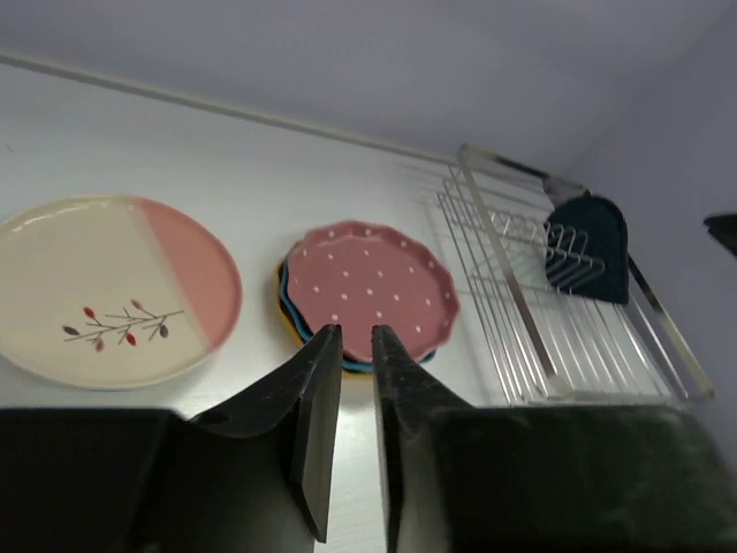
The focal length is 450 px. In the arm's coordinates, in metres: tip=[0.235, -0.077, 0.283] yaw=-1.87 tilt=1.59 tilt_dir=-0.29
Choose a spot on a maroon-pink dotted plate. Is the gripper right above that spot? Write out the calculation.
Maroon-pink dotted plate: at (359, 275)
Where the gripper would land: (203, 513)
Error right in the image: about 0.109 m
Error up in the image: about 0.249 m
Image right, in the arm's axes = (cos(yaw), sin(yaw)) = (cos(-1.87), sin(-1.87)) = (-0.295, -0.956)
Image up, in the arm's axes = (-sin(yaw), cos(yaw)) = (0.956, -0.295)
Move = error right * image right + error up * image up = 0.109 * (-0.295, -0.956) + 0.249 * (0.956, -0.295) = (0.206, -0.178) m
Target = tip + move = (0.235, -0.077) + (0.206, -0.178) = (0.441, -0.255) m
Length of the move = sqrt(0.206^2 + (-0.178)^2) = 0.272 m
Lined up (within 0.02 m)? 0.272 >= 0.02, so no
